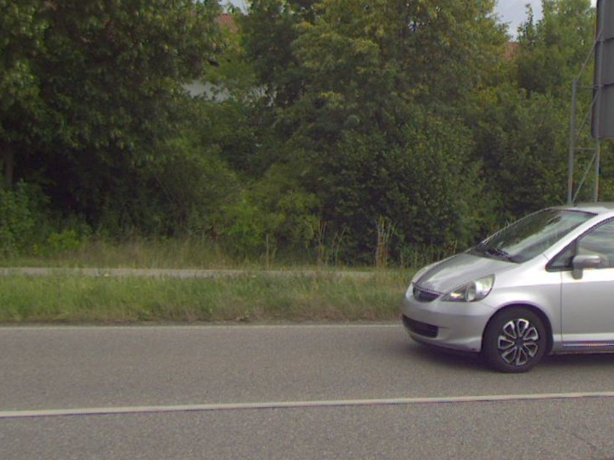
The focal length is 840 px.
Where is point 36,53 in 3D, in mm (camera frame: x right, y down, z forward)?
(-5361, -3401, 17362)

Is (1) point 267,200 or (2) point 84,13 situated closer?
(2) point 84,13

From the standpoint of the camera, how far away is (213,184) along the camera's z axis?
21.5 m

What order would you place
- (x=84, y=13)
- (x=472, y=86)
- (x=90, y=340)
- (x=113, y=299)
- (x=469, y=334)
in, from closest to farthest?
(x=90, y=340) → (x=469, y=334) → (x=113, y=299) → (x=84, y=13) → (x=472, y=86)

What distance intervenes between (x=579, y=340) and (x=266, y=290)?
13.3 feet

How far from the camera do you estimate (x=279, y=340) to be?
831 cm

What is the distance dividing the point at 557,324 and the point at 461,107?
1461cm

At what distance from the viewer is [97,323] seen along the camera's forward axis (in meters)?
8.82

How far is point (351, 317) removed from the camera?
9564mm

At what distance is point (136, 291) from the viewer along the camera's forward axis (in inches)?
390

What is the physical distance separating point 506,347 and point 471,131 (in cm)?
1237

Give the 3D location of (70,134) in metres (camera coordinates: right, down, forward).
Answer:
(-4.74, -1.87, 17.57)

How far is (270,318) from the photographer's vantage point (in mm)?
9383

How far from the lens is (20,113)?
17.4m

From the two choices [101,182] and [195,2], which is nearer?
[195,2]

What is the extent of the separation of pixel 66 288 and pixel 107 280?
459 millimetres

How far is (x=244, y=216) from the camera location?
703 inches

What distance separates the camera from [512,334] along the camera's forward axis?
7.57 m

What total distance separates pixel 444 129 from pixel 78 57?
25.5 ft

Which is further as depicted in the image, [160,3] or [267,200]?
[267,200]

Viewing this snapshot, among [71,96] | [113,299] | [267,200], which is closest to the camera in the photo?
[113,299]

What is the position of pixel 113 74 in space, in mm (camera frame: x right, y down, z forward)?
(-4191, -3275, 18879)

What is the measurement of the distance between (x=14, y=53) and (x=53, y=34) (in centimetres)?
174
